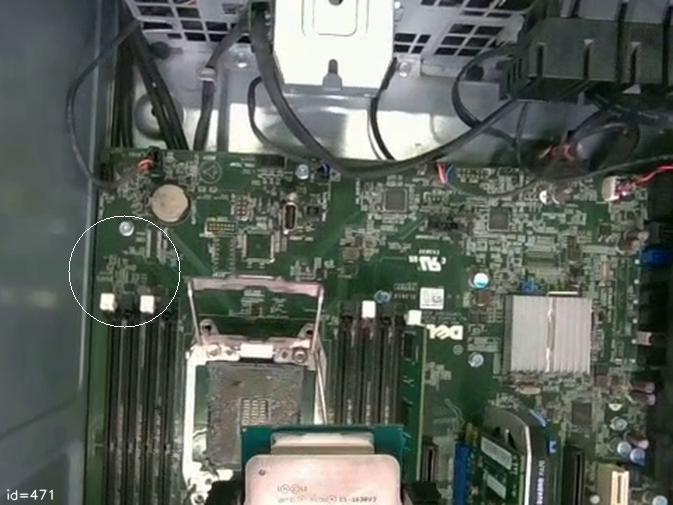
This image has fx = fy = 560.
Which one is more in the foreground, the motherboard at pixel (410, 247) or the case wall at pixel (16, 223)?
the case wall
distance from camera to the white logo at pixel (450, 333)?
31.0 cm
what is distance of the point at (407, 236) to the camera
31.1 cm
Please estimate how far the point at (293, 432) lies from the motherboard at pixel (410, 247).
17.1 cm
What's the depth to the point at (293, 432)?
15.8 cm
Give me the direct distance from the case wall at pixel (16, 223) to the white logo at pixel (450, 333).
22.0 cm
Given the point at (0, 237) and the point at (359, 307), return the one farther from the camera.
the point at (359, 307)
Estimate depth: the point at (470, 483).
28.9 cm
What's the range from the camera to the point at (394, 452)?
15.9 cm
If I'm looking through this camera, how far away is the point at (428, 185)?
31.4 cm
